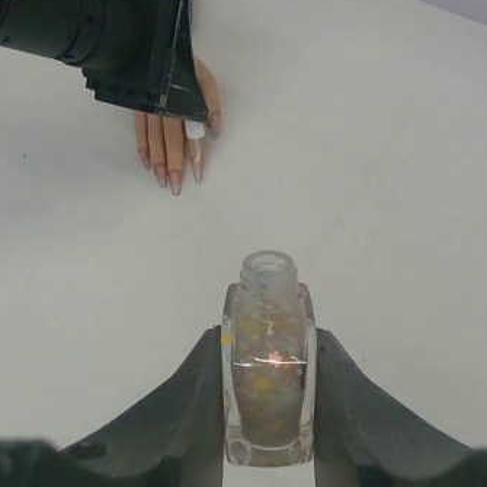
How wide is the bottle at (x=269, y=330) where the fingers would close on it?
1.9 centimetres
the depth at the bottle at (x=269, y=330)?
12.0 centimetres
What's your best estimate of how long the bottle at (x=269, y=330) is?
4.8 centimetres
